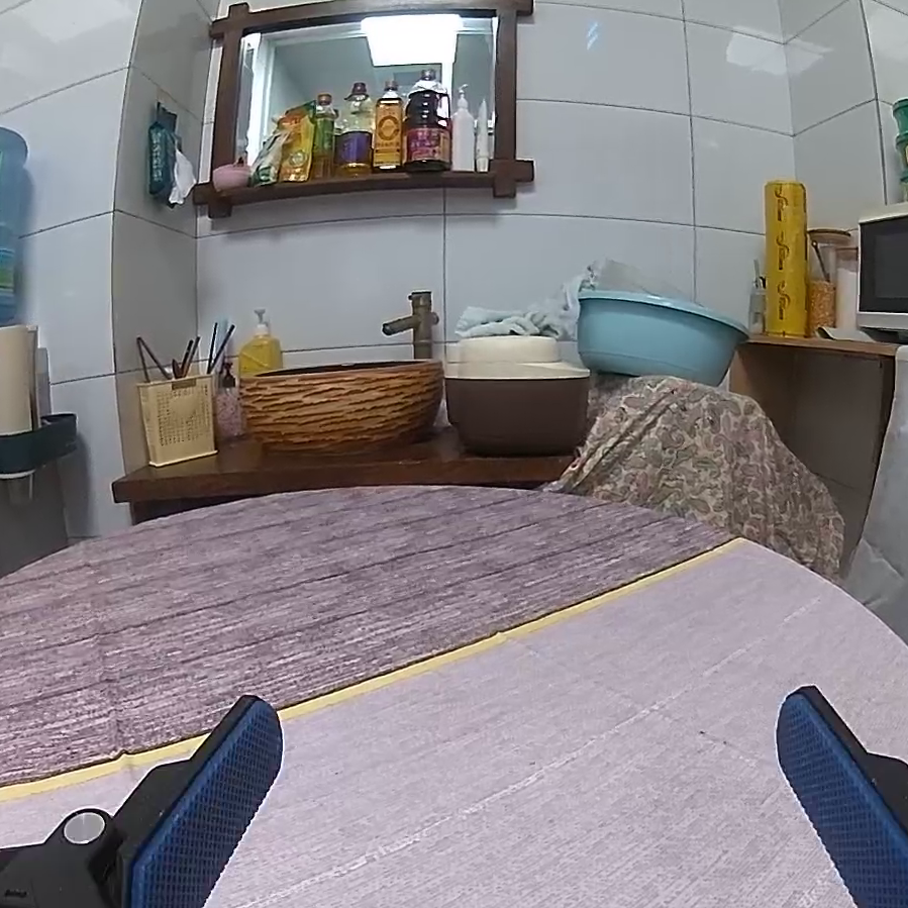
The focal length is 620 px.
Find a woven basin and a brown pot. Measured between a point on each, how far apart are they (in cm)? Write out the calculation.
Woven basin: at (341, 404), depth ≈ 93.5 cm
Brown pot: at (518, 409), depth ≈ 92.1 cm
Gap across the image ≈ 27.9 cm
Depth gap = 93.5 - 92.1 = 1.4 cm
Straight-line distance = √(gap across the image² + depth gap²) = √(27.9² + 1.4²) = 27.9 cm
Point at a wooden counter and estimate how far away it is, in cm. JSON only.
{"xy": [326, 470], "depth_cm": 91.7}
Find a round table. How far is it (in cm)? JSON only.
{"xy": [427, 651], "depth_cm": 37.4}
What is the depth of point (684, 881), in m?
0.20
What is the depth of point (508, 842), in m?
0.23
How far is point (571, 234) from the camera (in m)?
1.30
